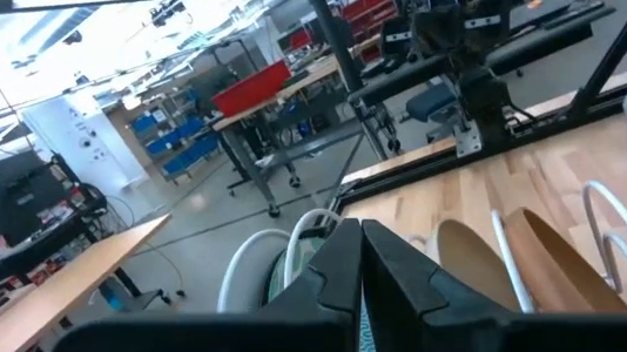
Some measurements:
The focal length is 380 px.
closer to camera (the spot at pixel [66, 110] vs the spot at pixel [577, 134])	the spot at pixel [577, 134]
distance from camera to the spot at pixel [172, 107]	19 feet
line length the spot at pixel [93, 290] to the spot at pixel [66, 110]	15 feet
